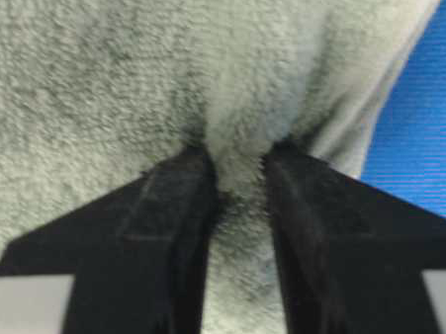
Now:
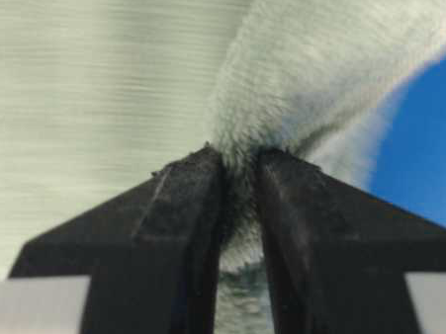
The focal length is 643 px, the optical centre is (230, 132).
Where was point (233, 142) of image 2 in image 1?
moved
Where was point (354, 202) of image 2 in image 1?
on the gripper
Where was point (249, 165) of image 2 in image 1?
moved
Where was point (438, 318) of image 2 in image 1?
on the gripper
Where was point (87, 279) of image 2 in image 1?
on the gripper
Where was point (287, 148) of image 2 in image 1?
moved
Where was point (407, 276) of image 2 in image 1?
on the gripper
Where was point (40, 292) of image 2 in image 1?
on the gripper
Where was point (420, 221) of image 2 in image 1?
on the gripper
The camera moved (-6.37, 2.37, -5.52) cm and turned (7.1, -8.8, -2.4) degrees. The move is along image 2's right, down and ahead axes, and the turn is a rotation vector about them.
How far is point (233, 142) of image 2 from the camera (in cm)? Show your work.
Match in image 1: it moved, so can't triangulate
Depth ≈ 13.9 cm
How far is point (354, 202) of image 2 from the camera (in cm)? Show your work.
Match in image 1: it moves with the camera, so can't triangulate
Depth ≈ 10.6 cm
